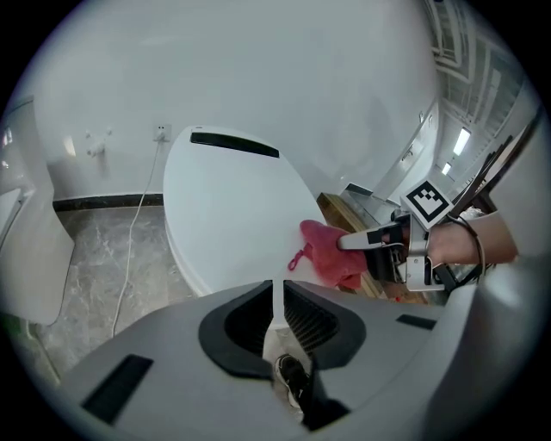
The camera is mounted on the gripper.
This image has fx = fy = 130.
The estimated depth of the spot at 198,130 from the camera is 304 mm.
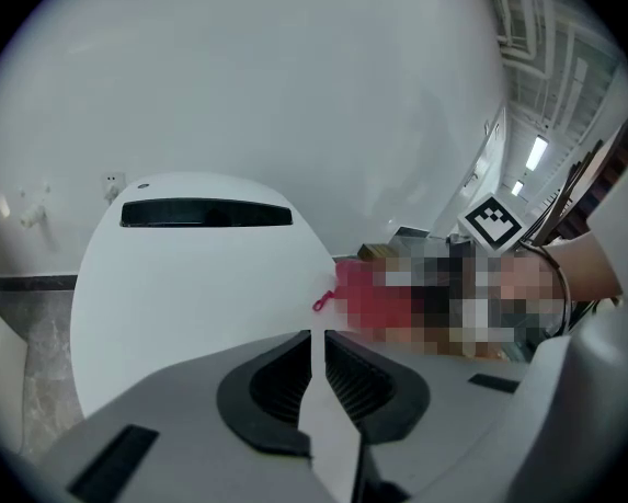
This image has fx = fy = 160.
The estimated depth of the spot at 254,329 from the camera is 179 mm.
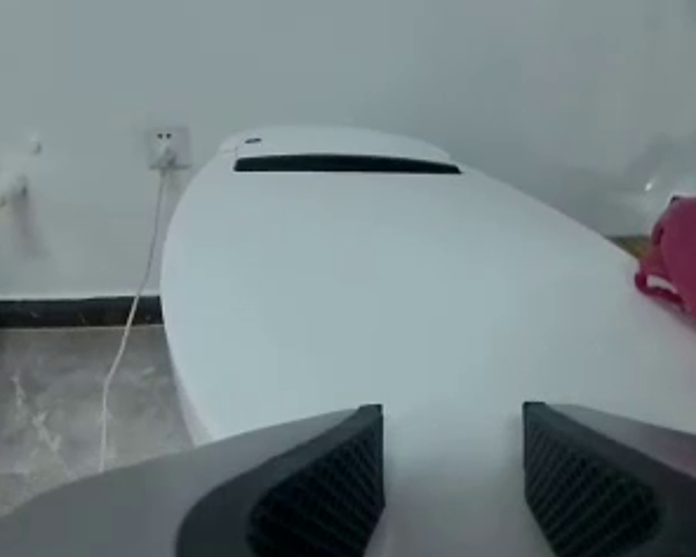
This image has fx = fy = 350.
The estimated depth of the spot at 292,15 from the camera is 541 mm.
